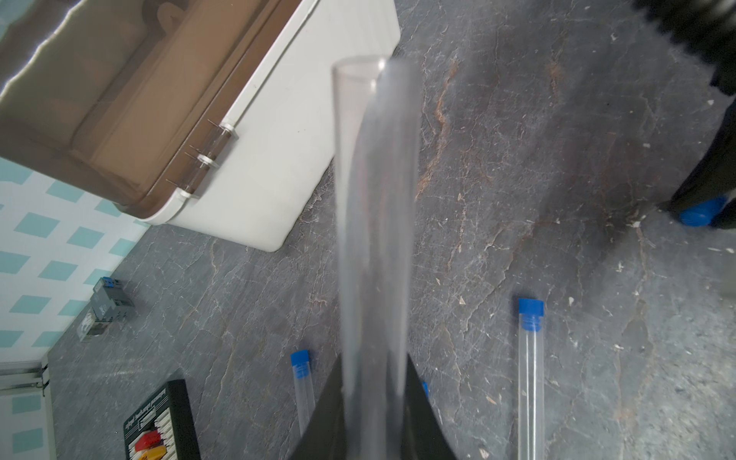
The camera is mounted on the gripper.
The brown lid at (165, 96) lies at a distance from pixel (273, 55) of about 3.1 in.
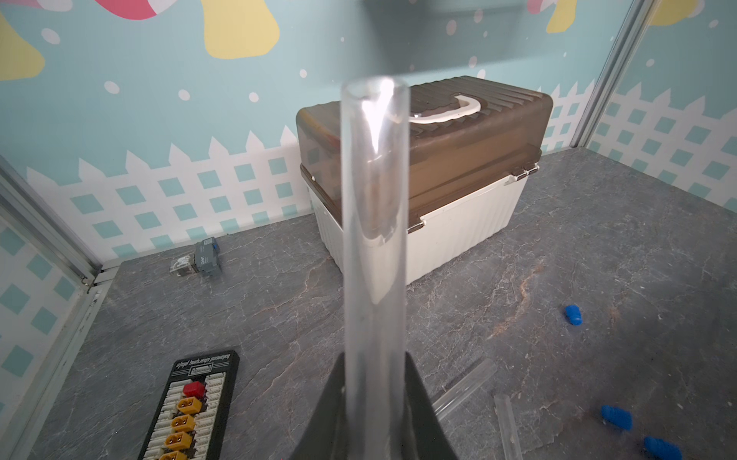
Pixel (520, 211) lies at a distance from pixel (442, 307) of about 11.3 in.
